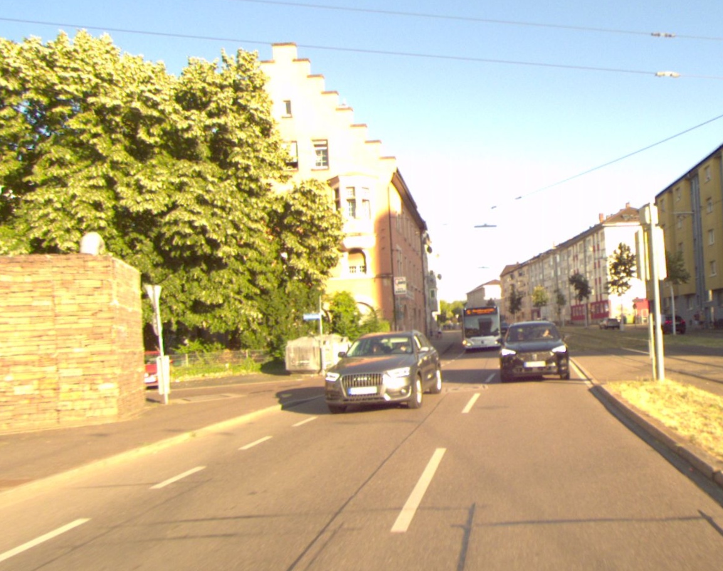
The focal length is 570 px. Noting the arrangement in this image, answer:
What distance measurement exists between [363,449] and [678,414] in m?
4.83

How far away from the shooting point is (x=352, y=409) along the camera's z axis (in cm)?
1071

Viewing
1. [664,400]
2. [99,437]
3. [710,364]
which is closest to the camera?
[664,400]

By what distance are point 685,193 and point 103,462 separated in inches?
2214

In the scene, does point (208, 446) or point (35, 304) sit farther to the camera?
point (35, 304)

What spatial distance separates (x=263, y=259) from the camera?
95.3 feet

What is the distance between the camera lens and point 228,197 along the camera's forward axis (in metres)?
25.6

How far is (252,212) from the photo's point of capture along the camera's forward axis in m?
27.2

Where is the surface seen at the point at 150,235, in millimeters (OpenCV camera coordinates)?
(-8329, -1978, 26943)

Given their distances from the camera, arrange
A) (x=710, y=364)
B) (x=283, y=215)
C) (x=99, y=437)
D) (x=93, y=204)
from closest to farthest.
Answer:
(x=99, y=437) < (x=710, y=364) < (x=93, y=204) < (x=283, y=215)

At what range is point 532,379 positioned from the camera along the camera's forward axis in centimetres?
1571

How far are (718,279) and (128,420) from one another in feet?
152

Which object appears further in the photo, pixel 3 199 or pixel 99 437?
pixel 3 199

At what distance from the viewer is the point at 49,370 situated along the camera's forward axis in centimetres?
1320

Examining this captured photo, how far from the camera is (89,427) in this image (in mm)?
13162

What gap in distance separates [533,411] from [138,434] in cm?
718

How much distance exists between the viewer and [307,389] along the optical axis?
18780 mm

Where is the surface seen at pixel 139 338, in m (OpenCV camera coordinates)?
(-5.30, 1.42, 16.04)

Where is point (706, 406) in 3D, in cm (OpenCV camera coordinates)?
(564, 196, 823)

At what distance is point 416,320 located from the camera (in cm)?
4747

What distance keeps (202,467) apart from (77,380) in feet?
20.5

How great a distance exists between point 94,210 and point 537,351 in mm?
19278
